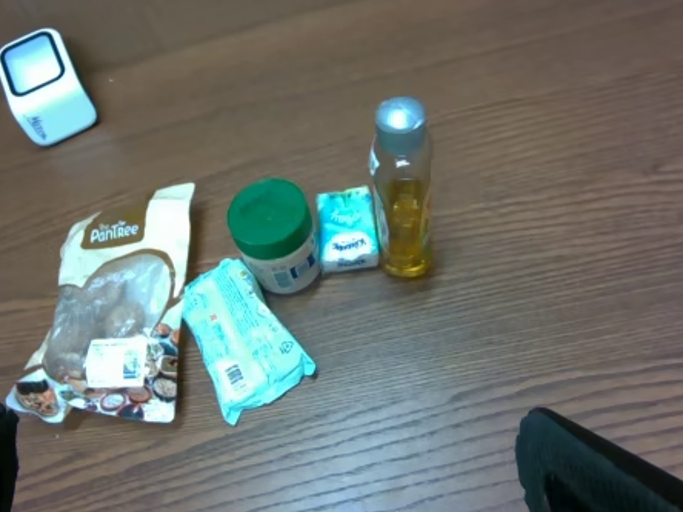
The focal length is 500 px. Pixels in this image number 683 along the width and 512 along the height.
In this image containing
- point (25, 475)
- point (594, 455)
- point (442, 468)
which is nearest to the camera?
point (594, 455)

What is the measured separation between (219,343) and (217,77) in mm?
383

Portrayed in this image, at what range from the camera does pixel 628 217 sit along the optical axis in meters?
0.440

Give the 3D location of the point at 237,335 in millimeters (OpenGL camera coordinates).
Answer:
(-84, -64, -394)

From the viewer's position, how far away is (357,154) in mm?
518

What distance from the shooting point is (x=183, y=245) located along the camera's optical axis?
1.463 ft

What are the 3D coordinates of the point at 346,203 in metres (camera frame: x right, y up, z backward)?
(0.003, 0.047, -0.452)

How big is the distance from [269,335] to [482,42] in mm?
422

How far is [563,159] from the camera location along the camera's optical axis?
0.480 metres

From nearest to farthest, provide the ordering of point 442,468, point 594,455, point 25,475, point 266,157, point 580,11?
point 594,455, point 442,468, point 25,475, point 266,157, point 580,11

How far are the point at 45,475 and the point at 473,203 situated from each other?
0.430m

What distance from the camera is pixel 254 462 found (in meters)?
0.367

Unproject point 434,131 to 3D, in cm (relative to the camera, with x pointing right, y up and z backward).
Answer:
(9.3, 12.7, -52.1)

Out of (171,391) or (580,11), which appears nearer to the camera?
(171,391)

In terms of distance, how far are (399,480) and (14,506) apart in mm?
300

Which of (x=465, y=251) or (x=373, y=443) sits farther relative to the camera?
(x=465, y=251)

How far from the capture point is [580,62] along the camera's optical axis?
21.50 inches

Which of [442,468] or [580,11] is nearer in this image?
[442,468]

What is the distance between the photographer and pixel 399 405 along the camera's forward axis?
37.8cm

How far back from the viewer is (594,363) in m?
0.379

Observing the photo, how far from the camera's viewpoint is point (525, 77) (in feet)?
1.786

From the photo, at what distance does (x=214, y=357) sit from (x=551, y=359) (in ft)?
0.828

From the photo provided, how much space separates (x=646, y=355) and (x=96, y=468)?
1.371 ft
